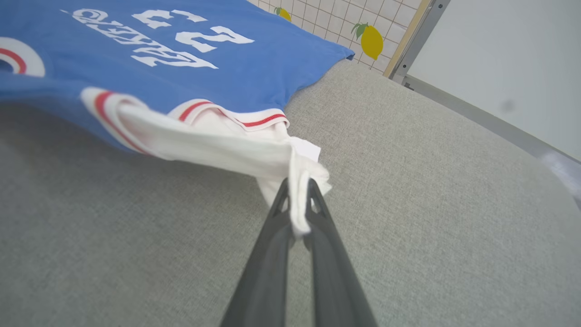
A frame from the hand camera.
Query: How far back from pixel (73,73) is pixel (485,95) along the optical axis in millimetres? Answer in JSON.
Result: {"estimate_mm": 629}
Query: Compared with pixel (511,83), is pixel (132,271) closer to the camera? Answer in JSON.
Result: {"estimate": true}
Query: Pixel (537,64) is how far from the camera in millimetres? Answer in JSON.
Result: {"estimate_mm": 673}
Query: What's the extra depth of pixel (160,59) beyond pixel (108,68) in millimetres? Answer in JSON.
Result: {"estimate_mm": 33}
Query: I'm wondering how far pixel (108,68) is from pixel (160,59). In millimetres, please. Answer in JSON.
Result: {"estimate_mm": 48}
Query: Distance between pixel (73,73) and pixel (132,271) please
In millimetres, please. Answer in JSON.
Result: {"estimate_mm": 171}
